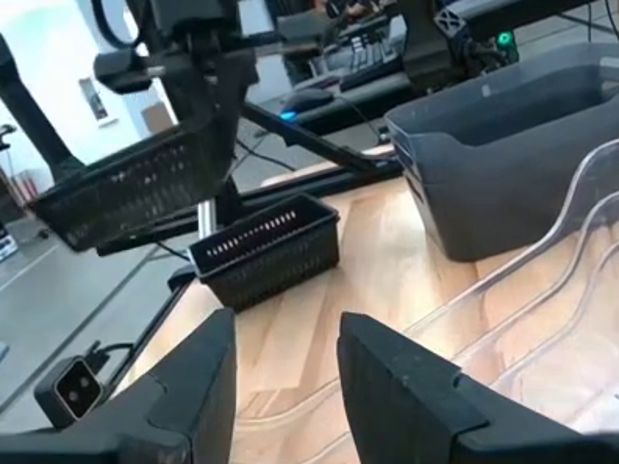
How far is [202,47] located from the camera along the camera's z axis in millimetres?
375

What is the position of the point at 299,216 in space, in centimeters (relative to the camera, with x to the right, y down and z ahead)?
(-1.4, -1.9, 60.7)

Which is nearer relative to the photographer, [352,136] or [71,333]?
[352,136]

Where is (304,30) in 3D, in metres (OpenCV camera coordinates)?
(-0.005, -0.150, 0.378)

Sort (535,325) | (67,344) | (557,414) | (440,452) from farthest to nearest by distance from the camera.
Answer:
(67,344), (535,325), (557,414), (440,452)

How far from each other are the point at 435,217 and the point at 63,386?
1.199 feet

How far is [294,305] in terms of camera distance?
20.33 inches

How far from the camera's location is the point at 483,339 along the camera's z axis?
1.249 ft

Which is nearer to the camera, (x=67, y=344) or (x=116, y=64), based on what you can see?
(x=116, y=64)

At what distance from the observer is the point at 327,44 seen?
387 mm

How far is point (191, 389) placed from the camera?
2.64 inches

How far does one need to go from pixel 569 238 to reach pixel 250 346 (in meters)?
0.300

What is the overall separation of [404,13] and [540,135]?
29.1 centimetres

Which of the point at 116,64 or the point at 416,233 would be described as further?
the point at 416,233

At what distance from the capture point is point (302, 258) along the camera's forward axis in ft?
1.803

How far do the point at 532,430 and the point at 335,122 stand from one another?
981 millimetres

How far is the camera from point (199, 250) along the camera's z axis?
59.0 centimetres

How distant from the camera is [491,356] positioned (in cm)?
36.3

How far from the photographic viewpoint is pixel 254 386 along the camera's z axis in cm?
41.4

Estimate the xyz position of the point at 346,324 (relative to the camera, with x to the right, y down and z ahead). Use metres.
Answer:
(0.007, 0.018, 0.101)

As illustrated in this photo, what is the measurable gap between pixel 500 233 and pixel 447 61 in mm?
274

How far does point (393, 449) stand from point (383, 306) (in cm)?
38.8

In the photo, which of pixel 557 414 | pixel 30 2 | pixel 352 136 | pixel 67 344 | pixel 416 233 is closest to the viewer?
pixel 557 414
